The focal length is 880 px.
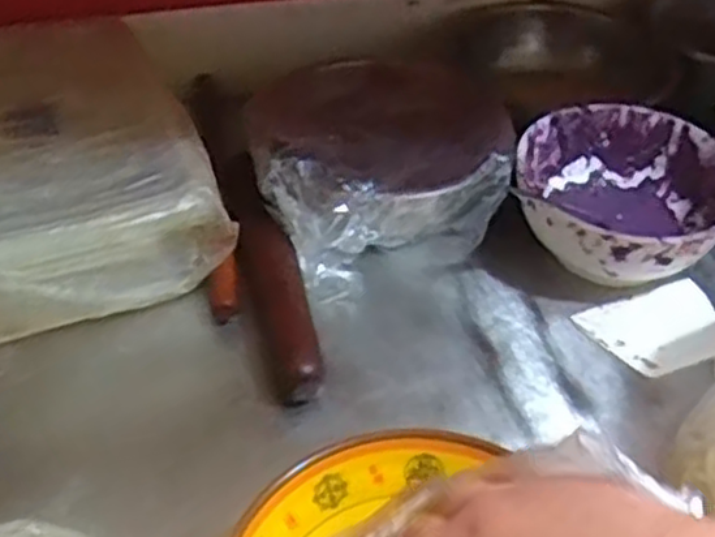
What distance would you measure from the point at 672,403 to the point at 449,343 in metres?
0.165

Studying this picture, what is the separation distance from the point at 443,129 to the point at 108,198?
11.95 inches

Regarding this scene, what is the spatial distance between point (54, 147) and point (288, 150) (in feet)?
0.587

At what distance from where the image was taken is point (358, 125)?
772mm

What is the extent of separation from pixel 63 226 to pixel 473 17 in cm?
54.8

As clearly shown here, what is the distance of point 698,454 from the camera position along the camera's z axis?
556 mm

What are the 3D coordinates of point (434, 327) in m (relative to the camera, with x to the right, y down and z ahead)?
(0.060, 0.046, 0.686)

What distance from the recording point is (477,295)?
717mm

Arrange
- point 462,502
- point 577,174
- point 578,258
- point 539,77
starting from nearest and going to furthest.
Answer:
point 462,502 → point 578,258 → point 577,174 → point 539,77

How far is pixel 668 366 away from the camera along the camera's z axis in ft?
2.149

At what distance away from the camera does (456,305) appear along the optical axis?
710 millimetres

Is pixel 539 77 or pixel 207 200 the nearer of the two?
pixel 207 200

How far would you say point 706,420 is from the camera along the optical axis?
57.0 centimetres

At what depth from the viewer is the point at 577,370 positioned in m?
0.660

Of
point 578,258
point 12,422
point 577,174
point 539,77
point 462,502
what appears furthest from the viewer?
point 539,77

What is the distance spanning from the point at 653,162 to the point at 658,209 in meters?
0.044

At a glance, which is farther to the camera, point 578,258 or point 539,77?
point 539,77

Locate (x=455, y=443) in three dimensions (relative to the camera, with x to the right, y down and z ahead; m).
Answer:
(0.054, 0.096, 0.484)

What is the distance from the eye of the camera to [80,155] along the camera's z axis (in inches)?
26.55

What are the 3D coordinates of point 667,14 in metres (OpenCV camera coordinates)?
(0.366, -0.299, 1.036)

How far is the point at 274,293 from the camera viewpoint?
26.71 inches

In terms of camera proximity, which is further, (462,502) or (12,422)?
(12,422)

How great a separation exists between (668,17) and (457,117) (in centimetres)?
40.1
